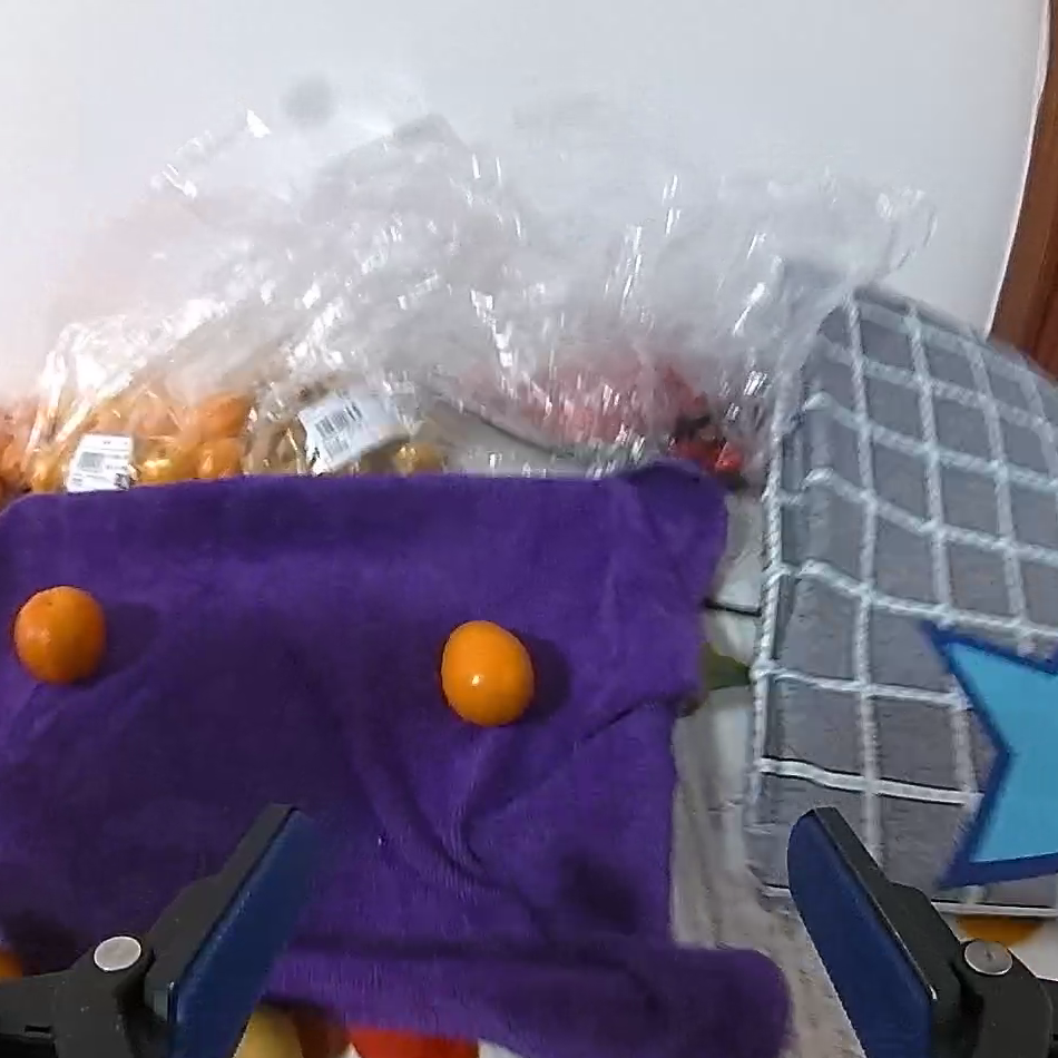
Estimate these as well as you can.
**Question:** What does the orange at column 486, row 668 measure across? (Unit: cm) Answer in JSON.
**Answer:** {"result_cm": 3.2}

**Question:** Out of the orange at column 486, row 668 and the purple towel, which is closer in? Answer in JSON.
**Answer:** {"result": "purple towel"}

